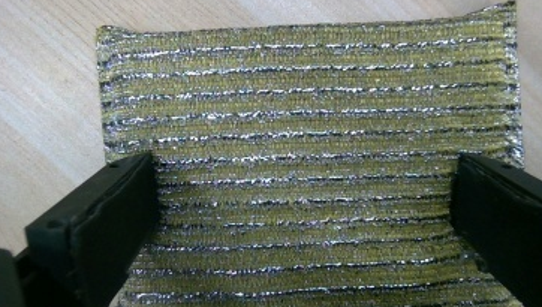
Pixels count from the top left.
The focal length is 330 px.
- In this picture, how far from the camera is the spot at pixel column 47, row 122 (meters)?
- 0.108 m
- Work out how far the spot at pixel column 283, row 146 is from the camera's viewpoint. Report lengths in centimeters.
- 9.2 cm
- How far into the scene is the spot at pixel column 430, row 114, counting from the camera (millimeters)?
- 92 mm
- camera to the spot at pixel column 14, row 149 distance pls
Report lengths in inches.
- 4.3 in
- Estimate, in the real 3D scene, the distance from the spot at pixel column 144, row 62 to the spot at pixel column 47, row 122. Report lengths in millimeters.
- 38 mm
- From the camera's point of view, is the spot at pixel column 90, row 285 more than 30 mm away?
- yep
